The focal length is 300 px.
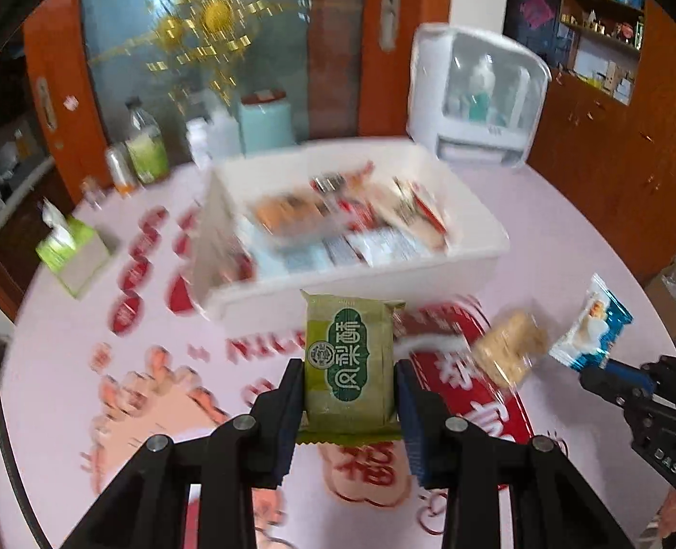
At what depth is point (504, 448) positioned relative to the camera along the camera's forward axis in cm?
6.3

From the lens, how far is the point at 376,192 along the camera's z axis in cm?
37.9

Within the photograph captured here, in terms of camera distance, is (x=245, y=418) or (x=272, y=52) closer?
(x=245, y=418)

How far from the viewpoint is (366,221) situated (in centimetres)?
34.6

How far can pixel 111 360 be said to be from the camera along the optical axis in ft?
0.857

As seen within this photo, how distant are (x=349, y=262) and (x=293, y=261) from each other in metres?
0.059

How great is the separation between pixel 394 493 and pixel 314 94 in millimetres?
716

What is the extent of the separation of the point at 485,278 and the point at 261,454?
30.2 centimetres

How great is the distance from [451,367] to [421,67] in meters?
0.547

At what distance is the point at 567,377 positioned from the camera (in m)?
0.249

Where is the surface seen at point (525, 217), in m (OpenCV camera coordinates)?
(0.336, -0.108, 0.451)

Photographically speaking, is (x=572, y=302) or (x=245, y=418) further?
(x=572, y=302)

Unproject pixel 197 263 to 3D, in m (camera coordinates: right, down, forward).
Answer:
(-0.132, -0.011, 0.256)

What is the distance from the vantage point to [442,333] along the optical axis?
280 millimetres

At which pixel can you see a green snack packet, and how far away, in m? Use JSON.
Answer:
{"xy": [349, 360], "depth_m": 0.112}

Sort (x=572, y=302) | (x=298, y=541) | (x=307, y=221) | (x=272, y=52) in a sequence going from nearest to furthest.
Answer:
(x=298, y=541) < (x=307, y=221) < (x=572, y=302) < (x=272, y=52)

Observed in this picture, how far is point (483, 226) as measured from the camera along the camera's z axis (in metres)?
0.305

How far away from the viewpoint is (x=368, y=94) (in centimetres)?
58.3

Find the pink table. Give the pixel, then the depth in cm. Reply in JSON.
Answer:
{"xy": [563, 218], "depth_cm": 46.4}
